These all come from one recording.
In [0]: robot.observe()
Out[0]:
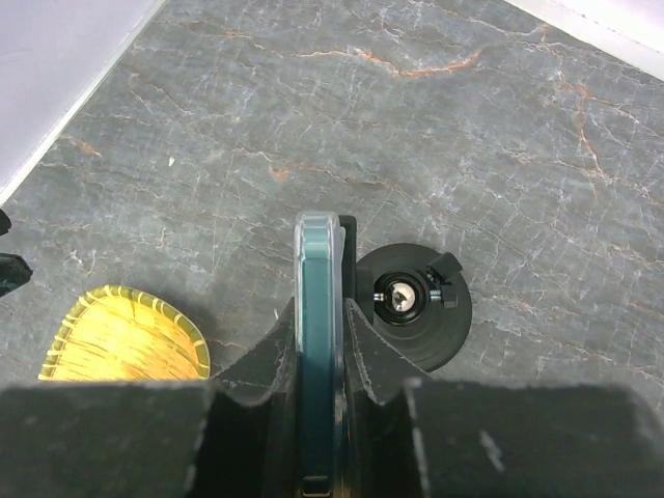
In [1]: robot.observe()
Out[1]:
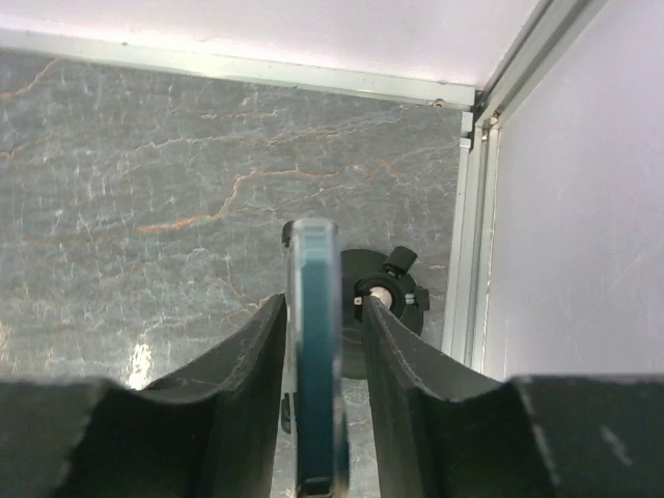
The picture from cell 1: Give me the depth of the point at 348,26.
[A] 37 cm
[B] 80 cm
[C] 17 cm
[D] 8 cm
A

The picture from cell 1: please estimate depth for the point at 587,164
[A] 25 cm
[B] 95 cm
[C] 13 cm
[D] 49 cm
A

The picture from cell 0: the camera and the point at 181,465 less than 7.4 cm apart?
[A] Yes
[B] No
A

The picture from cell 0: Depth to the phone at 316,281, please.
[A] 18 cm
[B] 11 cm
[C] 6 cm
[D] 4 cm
B

